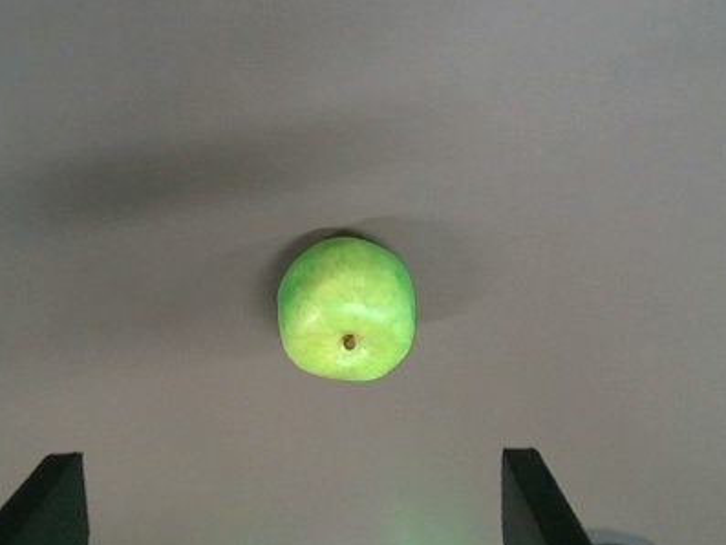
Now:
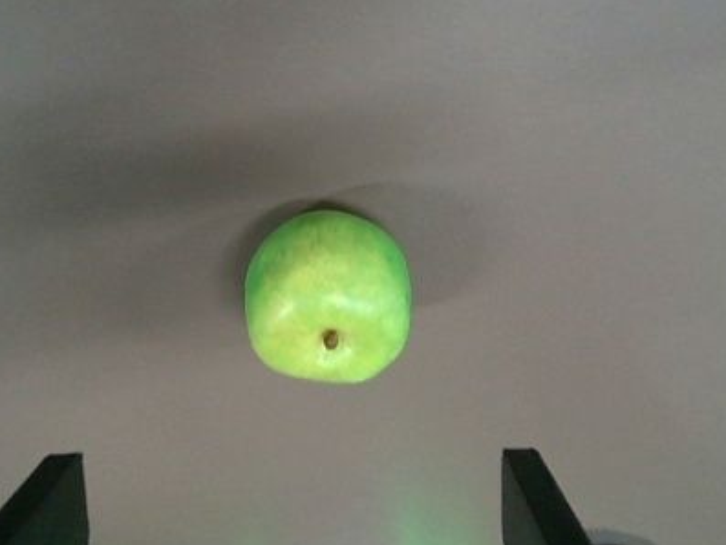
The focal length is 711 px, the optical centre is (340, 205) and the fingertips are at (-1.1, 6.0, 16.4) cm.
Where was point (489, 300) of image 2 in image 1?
[482, 317]
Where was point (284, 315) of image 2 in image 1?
[313, 320]
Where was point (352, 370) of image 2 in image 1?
[366, 369]
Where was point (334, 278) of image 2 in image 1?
[354, 290]
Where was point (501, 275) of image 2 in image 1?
[493, 294]
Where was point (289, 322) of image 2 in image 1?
[317, 326]
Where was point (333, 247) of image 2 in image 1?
[354, 265]
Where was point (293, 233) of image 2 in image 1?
[320, 254]
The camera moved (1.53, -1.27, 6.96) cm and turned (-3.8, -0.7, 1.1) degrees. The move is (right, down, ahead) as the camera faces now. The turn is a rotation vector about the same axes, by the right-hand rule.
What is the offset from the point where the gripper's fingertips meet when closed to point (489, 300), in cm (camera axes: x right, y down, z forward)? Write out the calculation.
Same point in image 1: (482, 317)
Lens distortion: small
Without the rotation = (482, 317) rotated by (3.8, 0.7, -1.1) degrees = (492, 267)
Parallax in y = 267 − 300 = -33 px
Pixels from centre = 267 − 205 = 62 px
Depth = (focal length × move down − pixels from centre × move ahead) / parallax = (711 × (-1.27) − 62 × 6.96) / (-33) = (-902.97 − 431.52) / (-33) = -1334.49 / (-33) = 40.4 cm
Right of the camera = (x − centre x) × depth / focal length = (489 − 340) × 40.4 / 711 = 8.5 cm
Down from the camera = (y − centre y) × depth / focal length = (300 − 205) × 40.4 / 711 = 5.4 cm
Offset = (right, down, depth) − fingertips = (8.5, 5.4, 40.4) − (-1.1, 6.0, 16.4) = (9.6, -0.6, 24.0) cm
If I closed now, would that point be between the fingertips? no
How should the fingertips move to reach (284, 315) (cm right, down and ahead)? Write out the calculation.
Same point in image 1: (313, 320)
Lens distortion: small
Without the rotation = (313, 320) rotated by (3.8, 0.7, -1.1) degrees = (324, 272)
Parallax in y = 272 − 315 = -43 px
Pixels from centre = 272 − 205 = 67 px
Depth = (focal length × move down − pixels from centre × move ahead) / parallax = (711 × (-1.27) − 67 × 6.96) / (-43) = (-902.97 − 466.32) / (-43) = -1369.29 / (-43) = 31.8 cm
Right of the camera = (x − centre x) × depth / focal length = (284 − 340) × 31.8 / 711 = -2.5 cm
Down from the camera = (y − centre y) × depth / focal length = (315 − 205) × 31.8 / 711 = 4.9 cm
Offset = (right, down, depth) − fingertips = (-2.5, 4.9, 31.8) − (-1.1, 6.0, 16.4) = (-1.4, -1.1, 15.4) cm
If I closed now, would that point be between the fingertips? no
